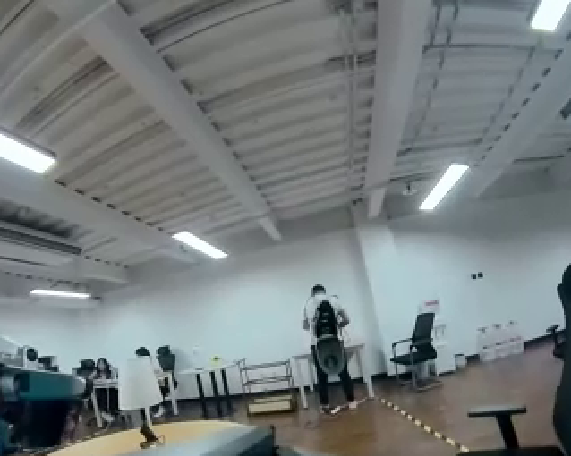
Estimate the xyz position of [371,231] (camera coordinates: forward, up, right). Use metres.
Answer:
(4.341, -0.033, 1.378)

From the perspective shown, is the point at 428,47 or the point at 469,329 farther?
the point at 469,329

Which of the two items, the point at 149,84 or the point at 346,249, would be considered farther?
the point at 346,249

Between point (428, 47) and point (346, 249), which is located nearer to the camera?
point (428, 47)

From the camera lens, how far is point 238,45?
1945 millimetres

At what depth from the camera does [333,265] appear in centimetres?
428.7

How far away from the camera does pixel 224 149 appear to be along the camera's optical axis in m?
2.759

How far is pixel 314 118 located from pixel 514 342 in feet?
14.308

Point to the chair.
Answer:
[562, 419]

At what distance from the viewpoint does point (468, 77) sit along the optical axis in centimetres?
246.7

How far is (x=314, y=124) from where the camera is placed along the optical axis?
113.87 inches

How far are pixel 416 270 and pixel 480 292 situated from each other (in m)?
1.127

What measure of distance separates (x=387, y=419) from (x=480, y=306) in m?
2.629

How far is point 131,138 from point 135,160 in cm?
29.4

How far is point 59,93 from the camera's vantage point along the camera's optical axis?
171.0 centimetres

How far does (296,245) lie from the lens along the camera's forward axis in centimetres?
449.3

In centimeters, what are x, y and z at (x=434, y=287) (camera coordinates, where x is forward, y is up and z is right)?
(390.4, -84.7, 231.9)

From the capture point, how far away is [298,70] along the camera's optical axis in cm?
227.6
